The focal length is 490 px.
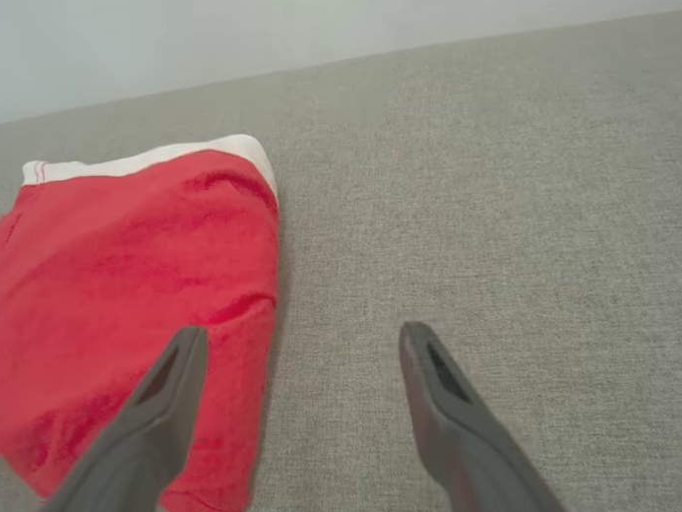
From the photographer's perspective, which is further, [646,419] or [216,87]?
[216,87]

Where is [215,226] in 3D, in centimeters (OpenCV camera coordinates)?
(-5.7, -1.3, 21.8)

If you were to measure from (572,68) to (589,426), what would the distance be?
0.257 meters

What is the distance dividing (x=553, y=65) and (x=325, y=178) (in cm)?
18.1

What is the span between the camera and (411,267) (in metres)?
0.232

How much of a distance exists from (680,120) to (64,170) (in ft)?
1.119

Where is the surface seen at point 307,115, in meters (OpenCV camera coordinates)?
(-0.024, -0.099, 0.357)

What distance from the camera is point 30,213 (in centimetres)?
25.1

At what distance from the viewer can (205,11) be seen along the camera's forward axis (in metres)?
0.566

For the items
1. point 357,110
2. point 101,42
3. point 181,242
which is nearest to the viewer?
point 181,242

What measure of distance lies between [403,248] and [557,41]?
9.46 inches

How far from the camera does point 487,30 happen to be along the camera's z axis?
0.558m

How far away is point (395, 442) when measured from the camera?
0.178 metres

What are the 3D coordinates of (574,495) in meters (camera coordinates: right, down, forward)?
(0.081, 0.082, 0.157)

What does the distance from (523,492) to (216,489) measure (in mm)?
125

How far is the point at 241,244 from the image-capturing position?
0.215 m

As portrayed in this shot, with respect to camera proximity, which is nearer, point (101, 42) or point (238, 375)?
point (238, 375)

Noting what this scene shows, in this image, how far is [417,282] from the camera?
0.741 ft

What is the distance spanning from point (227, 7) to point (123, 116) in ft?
0.705

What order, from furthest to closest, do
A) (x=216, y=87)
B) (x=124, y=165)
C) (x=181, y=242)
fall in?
(x=216, y=87) → (x=124, y=165) → (x=181, y=242)

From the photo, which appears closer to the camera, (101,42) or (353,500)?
(353,500)

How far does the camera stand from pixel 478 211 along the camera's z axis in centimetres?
25.0

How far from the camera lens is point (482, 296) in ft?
0.702
